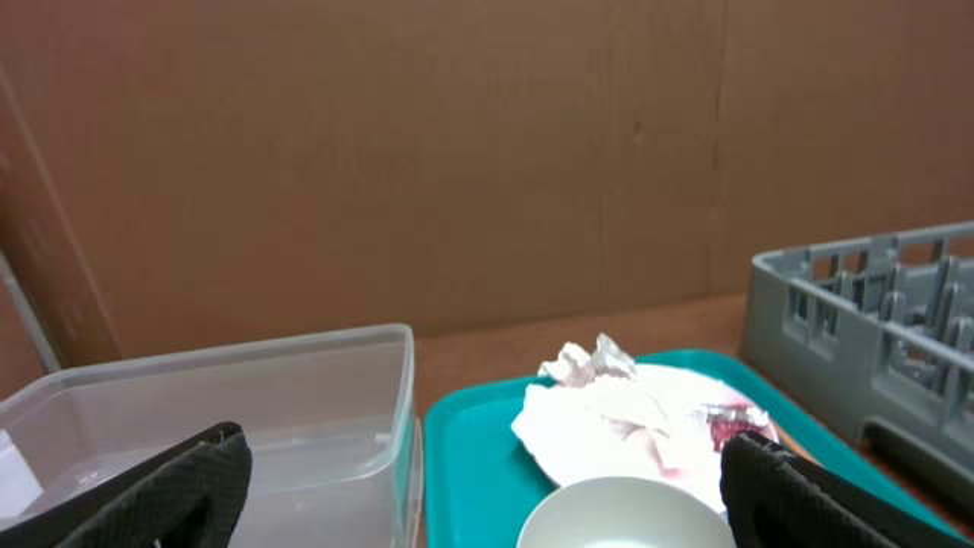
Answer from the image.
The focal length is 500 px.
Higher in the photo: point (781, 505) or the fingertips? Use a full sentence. In the photo, the fingertips appear higher than point (781, 505).
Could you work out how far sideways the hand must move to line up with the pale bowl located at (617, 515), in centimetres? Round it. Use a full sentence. The off-center distance of the pale bowl located at (617, 515) from the gripper centerline is 8 centimetres right.
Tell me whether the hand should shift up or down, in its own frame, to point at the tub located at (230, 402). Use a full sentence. To aim directly at the tub located at (230, 402), the end effector must shift, in its own frame, down.
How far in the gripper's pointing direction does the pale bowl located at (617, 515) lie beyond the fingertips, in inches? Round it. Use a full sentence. Projected onto the approach axis, the distance from the fingertips to the pale bowl located at (617, 515) comes to 5 inches.
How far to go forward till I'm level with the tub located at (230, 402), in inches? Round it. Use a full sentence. The fingertips would draw even with the tub located at (230, 402) after a forward move of 10 inches.
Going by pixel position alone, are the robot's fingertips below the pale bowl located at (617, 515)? No.
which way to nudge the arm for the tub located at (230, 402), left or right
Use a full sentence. Aligning the TCP with the tub located at (230, 402) requires a shift to the left.
